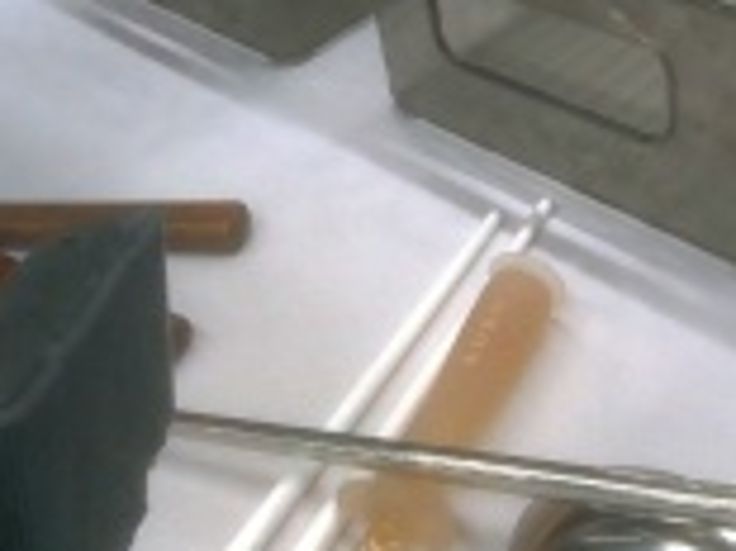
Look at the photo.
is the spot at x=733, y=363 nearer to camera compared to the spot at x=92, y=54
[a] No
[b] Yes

[b]

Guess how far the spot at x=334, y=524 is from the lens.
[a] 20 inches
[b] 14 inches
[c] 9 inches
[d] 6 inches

[c]

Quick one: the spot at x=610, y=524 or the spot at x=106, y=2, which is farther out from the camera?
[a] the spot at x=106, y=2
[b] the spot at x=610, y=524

[a]

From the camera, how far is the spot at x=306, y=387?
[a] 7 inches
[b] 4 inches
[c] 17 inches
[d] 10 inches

[d]

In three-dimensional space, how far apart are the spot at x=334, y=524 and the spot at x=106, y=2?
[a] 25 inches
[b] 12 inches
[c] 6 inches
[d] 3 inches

[b]

